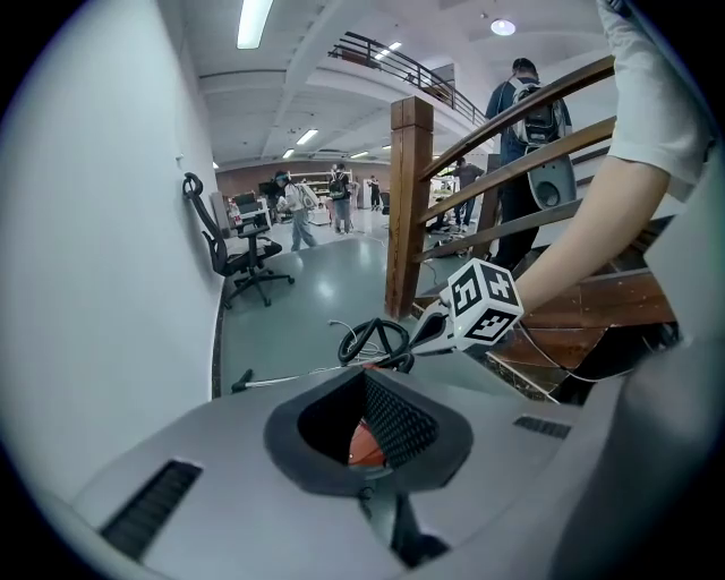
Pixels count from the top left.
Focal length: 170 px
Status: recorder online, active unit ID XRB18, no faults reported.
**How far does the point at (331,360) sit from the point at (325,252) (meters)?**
1.83 m

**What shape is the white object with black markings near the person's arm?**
It is shaped like a cube.

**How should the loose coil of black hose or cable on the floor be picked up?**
Gather the loops together and lift them gently so they don't snag or tangle.

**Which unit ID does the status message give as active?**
XRB18

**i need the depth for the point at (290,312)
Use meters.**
1.31 m

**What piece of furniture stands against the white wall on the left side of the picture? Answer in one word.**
Chair

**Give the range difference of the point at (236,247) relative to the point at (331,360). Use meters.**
0.21 m

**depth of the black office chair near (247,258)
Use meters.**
1.19 m

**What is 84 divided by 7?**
It is 12.

